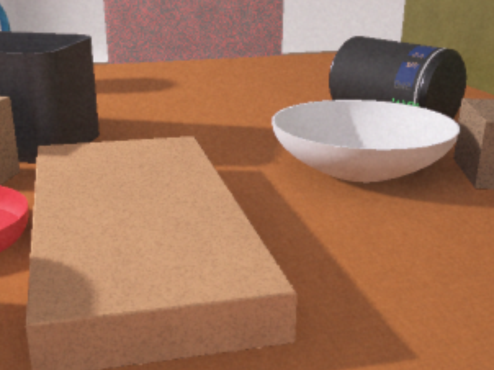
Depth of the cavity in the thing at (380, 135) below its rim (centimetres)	3.5
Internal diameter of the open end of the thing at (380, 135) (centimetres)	13.5
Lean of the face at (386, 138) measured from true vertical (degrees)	55
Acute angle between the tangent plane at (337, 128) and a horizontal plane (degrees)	40
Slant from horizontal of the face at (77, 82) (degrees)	90
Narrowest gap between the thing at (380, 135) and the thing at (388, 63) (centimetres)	3.6
